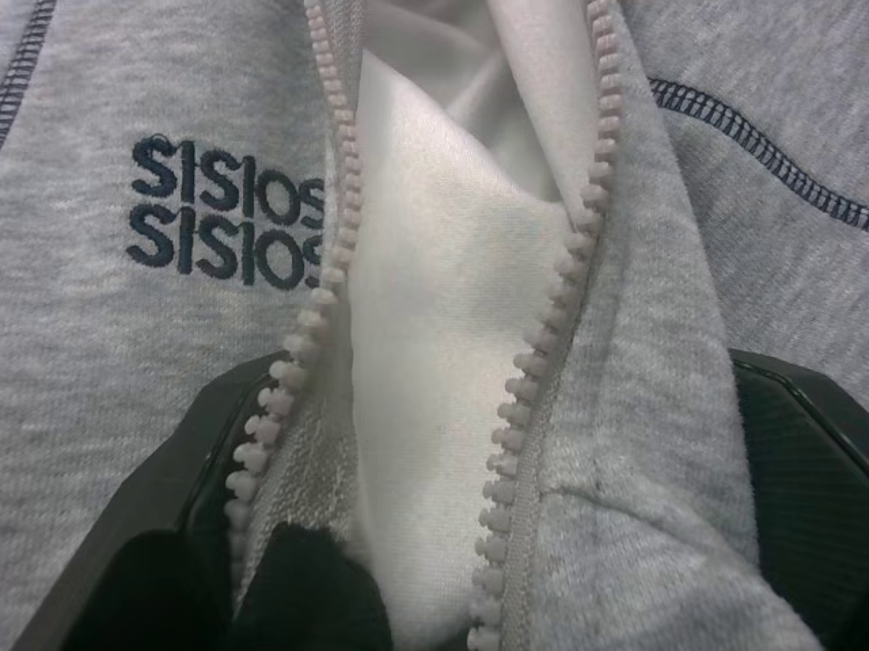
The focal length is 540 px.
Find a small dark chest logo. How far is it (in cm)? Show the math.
Pixel: (251, 247)
Endpoints: (148, 200), (321, 230)
Apparent size = sqrt((321 - 148)**2 + (230 - 200)**2) = 176 px
Actual size ~ 3.0 cm
Depth = focal length * actual size / apparent size = 540 * 3.0 / 176 = 9.2 cm
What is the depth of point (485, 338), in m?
0.084
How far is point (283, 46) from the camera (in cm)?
11.0
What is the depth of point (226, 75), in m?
0.103
